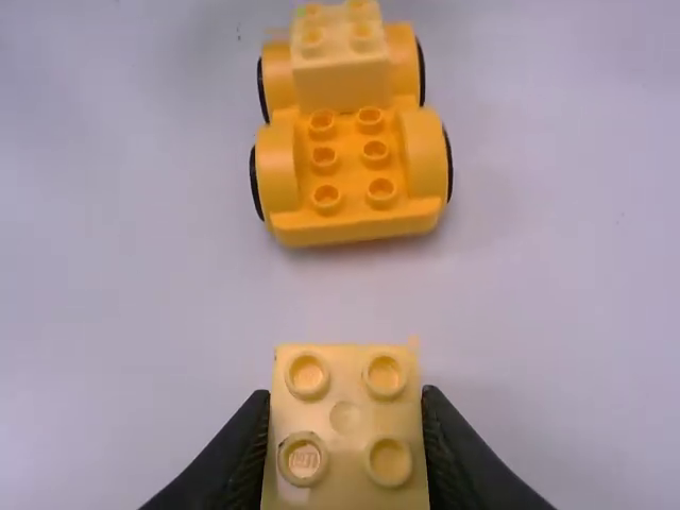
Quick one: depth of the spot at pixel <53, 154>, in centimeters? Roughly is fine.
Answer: 18
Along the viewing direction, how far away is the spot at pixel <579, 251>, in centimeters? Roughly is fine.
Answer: 13
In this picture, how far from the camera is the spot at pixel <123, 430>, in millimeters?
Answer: 114
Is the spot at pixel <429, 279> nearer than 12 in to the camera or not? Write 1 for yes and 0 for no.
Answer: 1
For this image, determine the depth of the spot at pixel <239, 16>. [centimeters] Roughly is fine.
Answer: 22
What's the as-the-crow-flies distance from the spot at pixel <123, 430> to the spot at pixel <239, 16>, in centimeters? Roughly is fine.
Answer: 21
